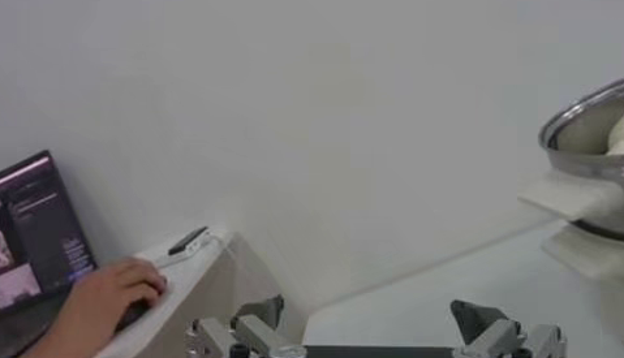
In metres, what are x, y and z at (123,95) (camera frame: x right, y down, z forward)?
(-0.307, -0.135, 0.739)

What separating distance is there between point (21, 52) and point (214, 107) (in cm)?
32.5

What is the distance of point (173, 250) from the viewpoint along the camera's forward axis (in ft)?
2.285

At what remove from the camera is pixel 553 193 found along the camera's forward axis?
0.347 m

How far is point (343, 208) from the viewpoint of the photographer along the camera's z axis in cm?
72.8

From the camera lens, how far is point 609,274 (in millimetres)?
327

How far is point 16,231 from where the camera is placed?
790 millimetres

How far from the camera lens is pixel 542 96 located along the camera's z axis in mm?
632

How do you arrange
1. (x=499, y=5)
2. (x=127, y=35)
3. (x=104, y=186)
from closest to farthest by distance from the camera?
(x=499, y=5) → (x=127, y=35) → (x=104, y=186)

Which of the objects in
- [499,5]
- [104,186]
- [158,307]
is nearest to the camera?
[158,307]

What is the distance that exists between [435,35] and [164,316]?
535mm

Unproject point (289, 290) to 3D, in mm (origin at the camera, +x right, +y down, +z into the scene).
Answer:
(-39, 204, 779)

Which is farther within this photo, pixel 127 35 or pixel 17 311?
pixel 17 311

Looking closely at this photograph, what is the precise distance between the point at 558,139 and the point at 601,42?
11.21 inches

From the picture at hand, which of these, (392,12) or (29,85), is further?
(29,85)

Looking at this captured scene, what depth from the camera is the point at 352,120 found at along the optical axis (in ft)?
2.262

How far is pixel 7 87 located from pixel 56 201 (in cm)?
20.2

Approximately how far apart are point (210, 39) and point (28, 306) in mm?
581

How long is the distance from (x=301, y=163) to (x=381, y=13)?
0.861 ft

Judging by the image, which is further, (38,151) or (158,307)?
(38,151)

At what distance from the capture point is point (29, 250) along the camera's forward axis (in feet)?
2.595

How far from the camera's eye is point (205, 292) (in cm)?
80.4

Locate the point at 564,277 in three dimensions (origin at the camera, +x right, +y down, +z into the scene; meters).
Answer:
(0.334, 0.130, 0.530)
